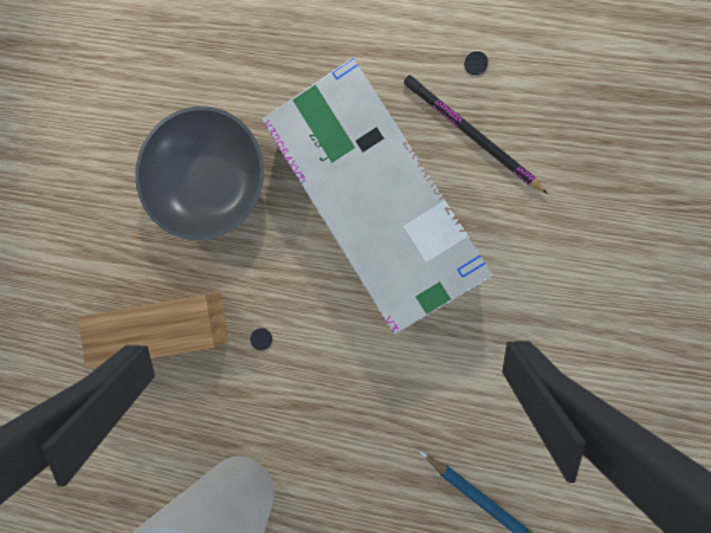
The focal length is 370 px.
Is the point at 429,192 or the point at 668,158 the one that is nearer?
the point at 429,192

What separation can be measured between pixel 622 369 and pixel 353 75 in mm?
297

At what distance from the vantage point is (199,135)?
30.3cm

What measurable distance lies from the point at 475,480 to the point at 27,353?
39.8cm

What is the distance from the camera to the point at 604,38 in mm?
284

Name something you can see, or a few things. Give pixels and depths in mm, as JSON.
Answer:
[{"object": "coin", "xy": [261, 339], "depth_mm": 304}, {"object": "box", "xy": [375, 197], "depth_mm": 256}, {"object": "pen", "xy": [478, 497], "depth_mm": 280}, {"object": "block", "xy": [154, 328], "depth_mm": 287}, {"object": "bowl", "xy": [199, 172], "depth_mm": 308}, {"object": "pencil", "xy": [472, 132], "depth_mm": 285}]

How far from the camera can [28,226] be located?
32.7 cm

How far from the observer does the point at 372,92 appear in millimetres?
257

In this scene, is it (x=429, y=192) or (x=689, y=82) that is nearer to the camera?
(x=429, y=192)

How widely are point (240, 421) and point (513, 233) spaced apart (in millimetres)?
270

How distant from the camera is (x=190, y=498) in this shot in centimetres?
23.5

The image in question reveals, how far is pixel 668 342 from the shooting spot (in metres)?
0.277

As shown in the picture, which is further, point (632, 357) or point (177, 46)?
point (177, 46)

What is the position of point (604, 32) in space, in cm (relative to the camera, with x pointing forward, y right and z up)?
(28.4, 19.3, 18.1)

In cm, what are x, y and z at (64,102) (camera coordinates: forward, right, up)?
(32.5, -25.8, 14.6)

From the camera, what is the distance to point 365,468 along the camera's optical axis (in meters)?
0.297

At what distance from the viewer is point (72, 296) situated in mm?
322

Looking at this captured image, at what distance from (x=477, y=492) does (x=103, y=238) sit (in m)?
0.372
